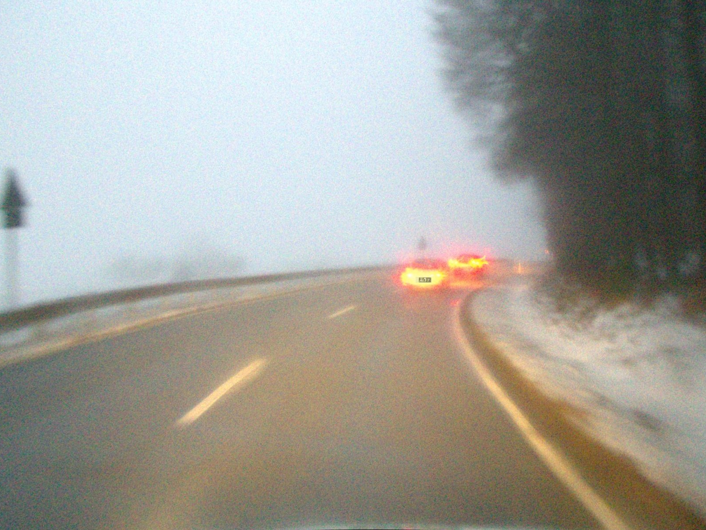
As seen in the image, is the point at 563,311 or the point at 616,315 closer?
the point at 616,315

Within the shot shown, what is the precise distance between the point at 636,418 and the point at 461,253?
35.2 m

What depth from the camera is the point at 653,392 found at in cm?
923

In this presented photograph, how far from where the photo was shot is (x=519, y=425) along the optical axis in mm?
6859

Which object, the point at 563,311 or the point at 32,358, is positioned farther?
the point at 563,311

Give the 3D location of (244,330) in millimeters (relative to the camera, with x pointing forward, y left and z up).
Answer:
(14616, 2210, -1267)

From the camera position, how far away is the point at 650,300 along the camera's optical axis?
16750 mm

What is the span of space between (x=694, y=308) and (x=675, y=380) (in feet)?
15.7

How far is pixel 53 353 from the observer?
1083cm

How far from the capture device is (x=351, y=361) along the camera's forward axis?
1054 centimetres

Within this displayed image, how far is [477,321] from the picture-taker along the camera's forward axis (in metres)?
17.1

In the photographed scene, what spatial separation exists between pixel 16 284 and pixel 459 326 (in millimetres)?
9087

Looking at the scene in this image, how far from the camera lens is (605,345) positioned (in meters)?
13.4

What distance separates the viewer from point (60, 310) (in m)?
12.6

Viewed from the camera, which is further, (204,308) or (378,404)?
(204,308)

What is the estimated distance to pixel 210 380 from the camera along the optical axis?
9.10m

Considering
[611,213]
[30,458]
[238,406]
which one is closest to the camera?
[30,458]

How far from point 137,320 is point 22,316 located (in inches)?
177

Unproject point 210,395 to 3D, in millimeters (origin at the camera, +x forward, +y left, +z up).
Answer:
(7913, 1571, -1372)

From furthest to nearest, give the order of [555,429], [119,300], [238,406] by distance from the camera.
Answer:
[119,300], [238,406], [555,429]

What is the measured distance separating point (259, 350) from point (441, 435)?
5396 mm

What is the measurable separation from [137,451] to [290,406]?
6.64ft

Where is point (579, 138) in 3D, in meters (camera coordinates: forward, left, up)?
(23.60, -7.56, 4.01)
